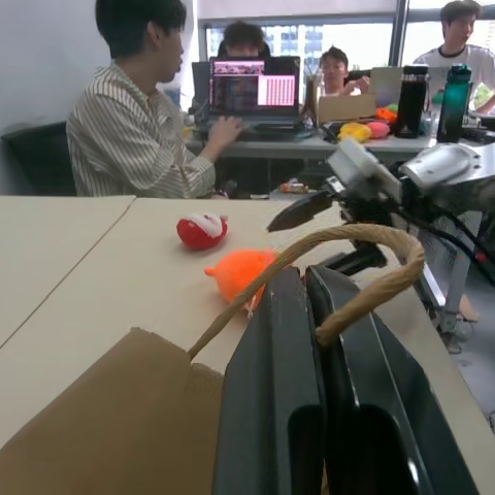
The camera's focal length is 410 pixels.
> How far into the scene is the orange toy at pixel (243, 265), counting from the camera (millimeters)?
443
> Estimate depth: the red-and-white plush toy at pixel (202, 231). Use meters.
0.538
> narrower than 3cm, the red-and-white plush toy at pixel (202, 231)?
No.
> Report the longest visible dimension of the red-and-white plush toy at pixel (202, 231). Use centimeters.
6.8
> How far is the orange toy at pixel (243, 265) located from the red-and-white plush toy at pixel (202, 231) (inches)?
4.7
